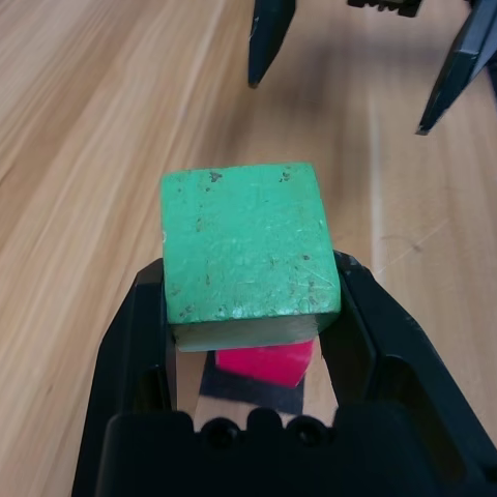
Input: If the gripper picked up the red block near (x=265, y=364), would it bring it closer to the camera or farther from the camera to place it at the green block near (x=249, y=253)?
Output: closer
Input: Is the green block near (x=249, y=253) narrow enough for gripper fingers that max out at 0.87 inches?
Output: No.
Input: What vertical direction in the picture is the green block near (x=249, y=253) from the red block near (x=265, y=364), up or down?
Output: up
